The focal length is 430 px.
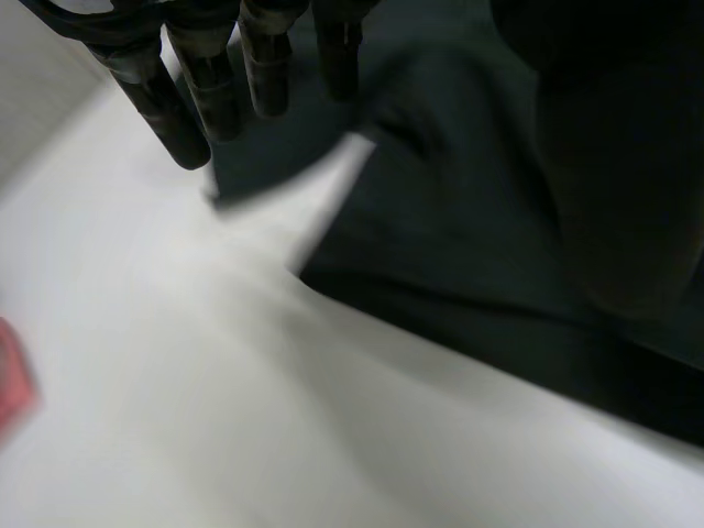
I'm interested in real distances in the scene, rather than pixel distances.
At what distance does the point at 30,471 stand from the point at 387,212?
295mm

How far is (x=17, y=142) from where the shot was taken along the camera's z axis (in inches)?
22.05

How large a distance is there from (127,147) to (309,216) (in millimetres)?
306

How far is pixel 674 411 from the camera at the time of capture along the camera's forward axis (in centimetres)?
17.9

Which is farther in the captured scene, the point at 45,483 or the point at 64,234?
the point at 64,234

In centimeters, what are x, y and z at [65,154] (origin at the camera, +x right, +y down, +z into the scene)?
(-37.1, -14.6, 55.2)

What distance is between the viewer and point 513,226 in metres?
0.238

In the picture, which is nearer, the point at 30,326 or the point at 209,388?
the point at 209,388

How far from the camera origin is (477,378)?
0.214m

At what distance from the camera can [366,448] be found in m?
0.216

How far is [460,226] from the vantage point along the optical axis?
252 millimetres

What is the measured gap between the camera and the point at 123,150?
0.487 meters

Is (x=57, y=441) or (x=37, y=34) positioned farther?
(x=37, y=34)

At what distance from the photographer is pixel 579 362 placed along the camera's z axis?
0.658 feet

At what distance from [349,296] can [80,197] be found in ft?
1.222

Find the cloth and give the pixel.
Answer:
(462,220)

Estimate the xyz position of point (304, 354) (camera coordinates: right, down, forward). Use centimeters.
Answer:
(-2.9, 5.1, 25.5)

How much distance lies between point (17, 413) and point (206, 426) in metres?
0.173
